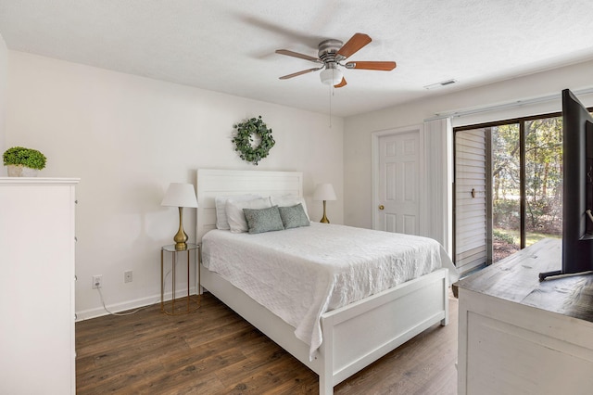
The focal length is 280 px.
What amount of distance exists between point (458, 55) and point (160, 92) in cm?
302

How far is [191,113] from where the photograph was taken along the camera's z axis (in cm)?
335

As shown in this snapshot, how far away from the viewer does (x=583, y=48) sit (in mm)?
2400

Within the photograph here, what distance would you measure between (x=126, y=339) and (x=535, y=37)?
4101 millimetres

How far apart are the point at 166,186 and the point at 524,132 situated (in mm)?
4055

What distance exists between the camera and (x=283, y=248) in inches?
89.5

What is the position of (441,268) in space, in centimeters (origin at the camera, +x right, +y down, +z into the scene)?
(133, 65, 260)

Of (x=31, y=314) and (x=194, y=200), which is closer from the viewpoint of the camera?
(x=31, y=314)

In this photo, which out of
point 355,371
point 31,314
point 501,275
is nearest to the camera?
point 501,275

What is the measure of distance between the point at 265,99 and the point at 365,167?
1.94 m

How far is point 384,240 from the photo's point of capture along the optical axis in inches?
101

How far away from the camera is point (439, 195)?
3.68 meters

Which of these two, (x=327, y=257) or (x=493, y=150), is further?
(x=493, y=150)

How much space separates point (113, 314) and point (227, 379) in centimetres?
166

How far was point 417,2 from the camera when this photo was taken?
6.01ft

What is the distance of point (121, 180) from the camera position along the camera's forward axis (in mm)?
2928

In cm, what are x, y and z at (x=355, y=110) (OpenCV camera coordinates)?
(93, -137, 450)

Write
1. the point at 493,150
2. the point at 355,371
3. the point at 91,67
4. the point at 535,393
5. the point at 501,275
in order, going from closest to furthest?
the point at 535,393 → the point at 501,275 → the point at 355,371 → the point at 91,67 → the point at 493,150

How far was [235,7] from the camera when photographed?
1878 mm

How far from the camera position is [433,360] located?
2088 millimetres

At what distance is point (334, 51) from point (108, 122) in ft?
7.56

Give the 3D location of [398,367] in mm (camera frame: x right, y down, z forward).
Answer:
(725, 1204, 2010)

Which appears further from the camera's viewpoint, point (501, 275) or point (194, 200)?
point (194, 200)
